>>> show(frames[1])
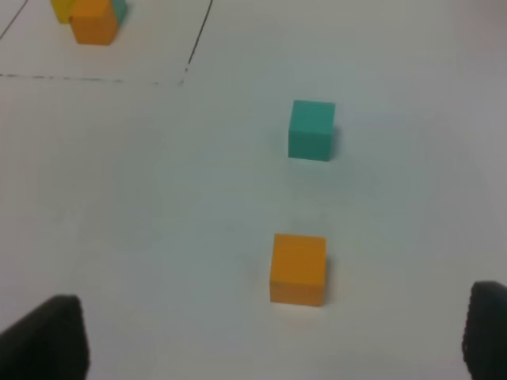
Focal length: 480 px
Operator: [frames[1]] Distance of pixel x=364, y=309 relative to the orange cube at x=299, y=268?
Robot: 6 cm
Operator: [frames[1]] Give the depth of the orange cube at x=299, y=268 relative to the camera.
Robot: 36 cm
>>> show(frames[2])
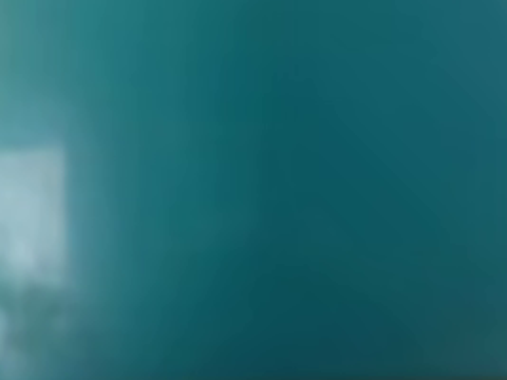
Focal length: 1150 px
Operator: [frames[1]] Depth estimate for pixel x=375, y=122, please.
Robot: 50 cm
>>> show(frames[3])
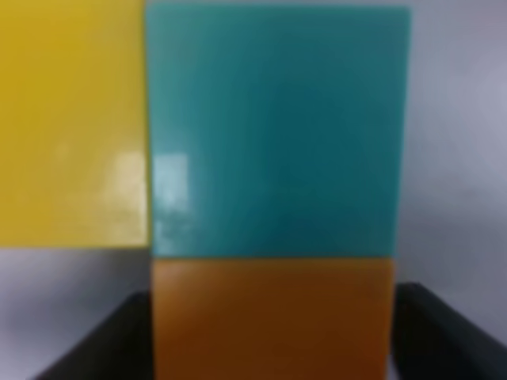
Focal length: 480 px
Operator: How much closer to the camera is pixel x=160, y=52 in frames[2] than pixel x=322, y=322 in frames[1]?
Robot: 28 cm
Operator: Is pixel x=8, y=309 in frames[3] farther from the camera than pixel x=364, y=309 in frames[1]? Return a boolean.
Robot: False
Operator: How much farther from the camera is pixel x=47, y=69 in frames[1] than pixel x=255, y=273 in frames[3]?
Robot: 46 cm
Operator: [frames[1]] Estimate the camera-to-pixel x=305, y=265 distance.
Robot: 36 cm
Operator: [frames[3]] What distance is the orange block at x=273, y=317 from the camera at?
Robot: 9 cm
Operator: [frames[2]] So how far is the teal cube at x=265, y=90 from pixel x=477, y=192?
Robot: 2 cm
